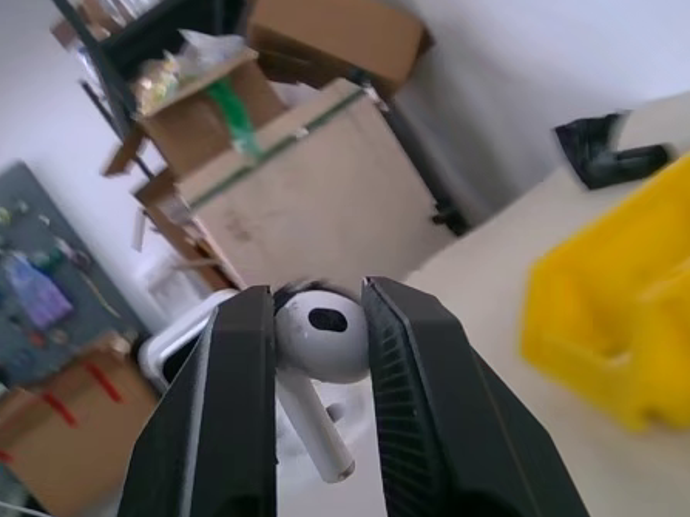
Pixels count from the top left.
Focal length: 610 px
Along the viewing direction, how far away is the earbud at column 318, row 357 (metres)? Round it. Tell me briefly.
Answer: I'd say 0.10 meters.
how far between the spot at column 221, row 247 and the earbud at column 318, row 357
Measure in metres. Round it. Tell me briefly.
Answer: Looks like 1.03 meters.
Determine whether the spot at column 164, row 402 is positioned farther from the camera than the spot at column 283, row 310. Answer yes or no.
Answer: No.
